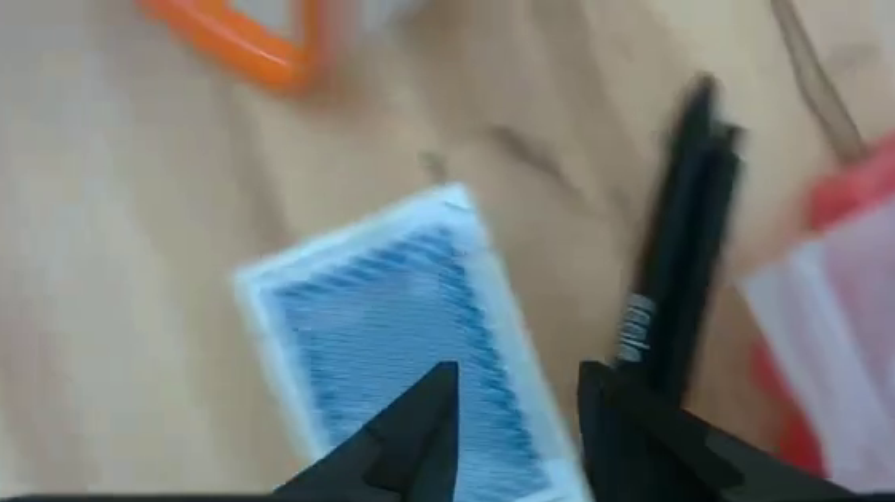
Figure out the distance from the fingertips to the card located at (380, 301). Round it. 5 cm
